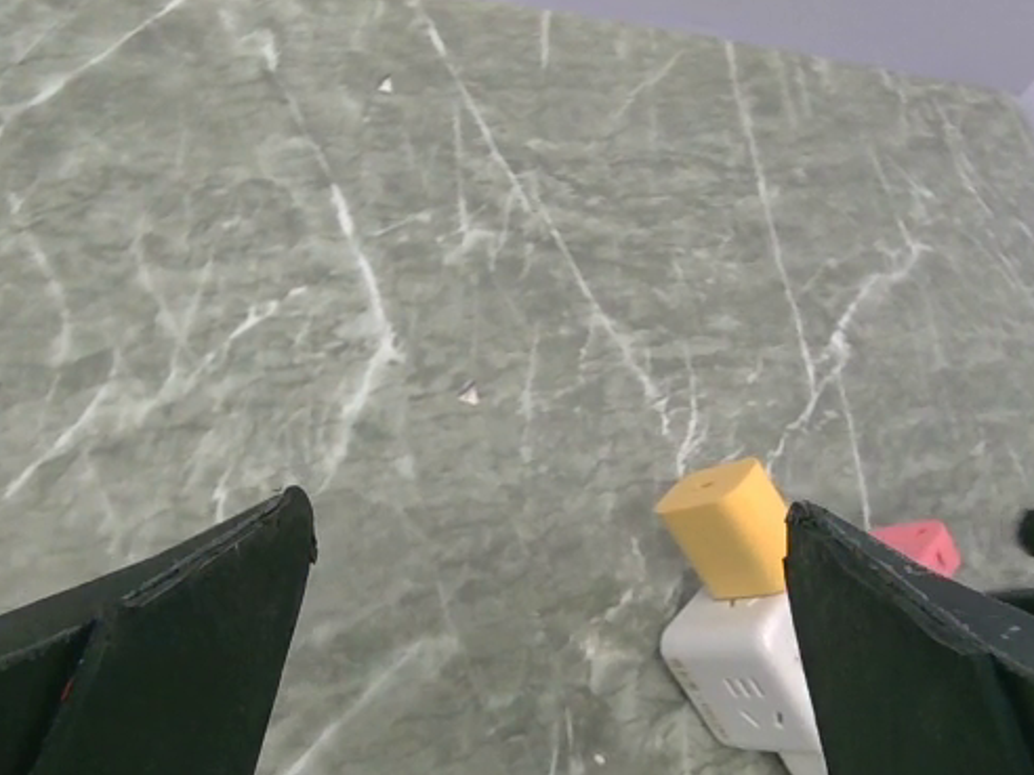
Question: Jaw opening for the yellow block? Roughly is fine.
Answer: 4 cm.

Question: How far are the yellow block at (724, 513) and the white cube socket adapter at (730, 650) from each other? Roughly is fine.
Answer: 5 cm.

